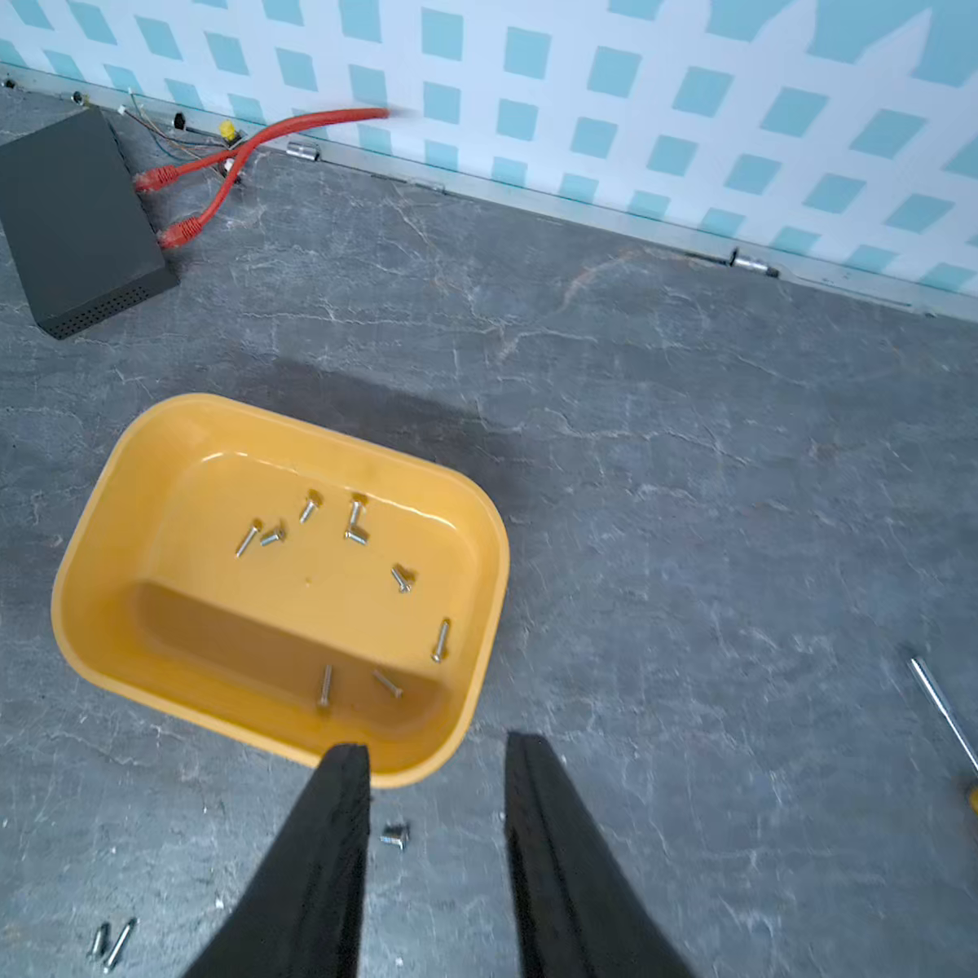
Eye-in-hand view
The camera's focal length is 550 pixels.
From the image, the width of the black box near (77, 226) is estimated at 10 centimetres.
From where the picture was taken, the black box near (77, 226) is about 42 centimetres away.
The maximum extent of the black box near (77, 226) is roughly 16 centimetres.
